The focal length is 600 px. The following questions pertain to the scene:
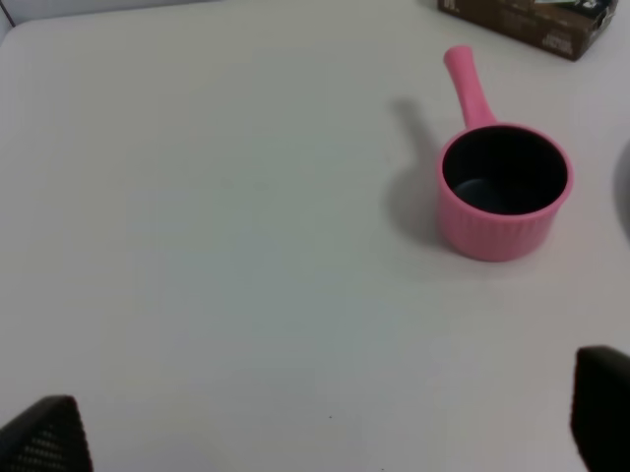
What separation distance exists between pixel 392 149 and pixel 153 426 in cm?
29.5

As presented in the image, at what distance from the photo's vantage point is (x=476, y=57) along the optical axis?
58.9cm

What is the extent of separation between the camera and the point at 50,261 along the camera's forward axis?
47.8 centimetres

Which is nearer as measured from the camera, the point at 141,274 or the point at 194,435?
the point at 194,435

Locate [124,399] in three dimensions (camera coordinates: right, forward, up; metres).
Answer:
(-0.125, 0.397, -0.110)

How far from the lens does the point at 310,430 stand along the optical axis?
37.3 cm

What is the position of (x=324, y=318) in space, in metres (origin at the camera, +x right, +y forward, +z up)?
(0.007, 0.423, -0.061)

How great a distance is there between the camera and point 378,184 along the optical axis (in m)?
0.50

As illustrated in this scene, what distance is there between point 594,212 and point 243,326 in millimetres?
278

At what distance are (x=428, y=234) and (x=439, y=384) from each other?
0.12 meters

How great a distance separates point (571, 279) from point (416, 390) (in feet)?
0.46

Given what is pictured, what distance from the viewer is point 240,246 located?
47.2cm

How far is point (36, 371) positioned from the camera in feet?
1.36

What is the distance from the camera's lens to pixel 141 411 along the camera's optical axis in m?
0.39

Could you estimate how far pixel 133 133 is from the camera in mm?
569

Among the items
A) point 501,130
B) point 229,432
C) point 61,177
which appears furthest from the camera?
point 61,177

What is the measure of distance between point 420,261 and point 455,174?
0.240ft

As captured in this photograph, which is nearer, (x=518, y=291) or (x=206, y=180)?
(x=518, y=291)

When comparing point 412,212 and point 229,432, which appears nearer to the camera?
point 229,432

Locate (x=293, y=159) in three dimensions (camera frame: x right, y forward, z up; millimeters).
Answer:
(-18, 527, 64)

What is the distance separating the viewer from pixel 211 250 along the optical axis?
1.546ft

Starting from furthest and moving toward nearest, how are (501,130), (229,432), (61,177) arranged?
(61,177)
(501,130)
(229,432)

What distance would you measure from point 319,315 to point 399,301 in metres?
0.06
